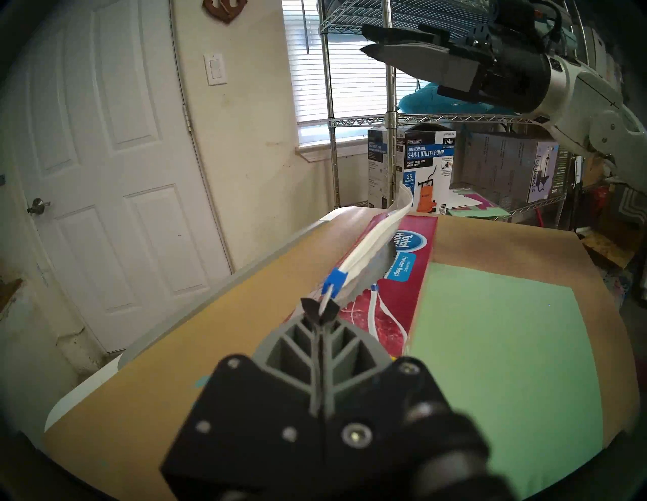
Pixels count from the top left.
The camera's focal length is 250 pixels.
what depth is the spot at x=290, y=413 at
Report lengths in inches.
2.3 in
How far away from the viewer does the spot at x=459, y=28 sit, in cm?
77.2 cm
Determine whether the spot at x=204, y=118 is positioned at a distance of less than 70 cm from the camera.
no
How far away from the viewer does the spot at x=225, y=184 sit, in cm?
100.0 cm
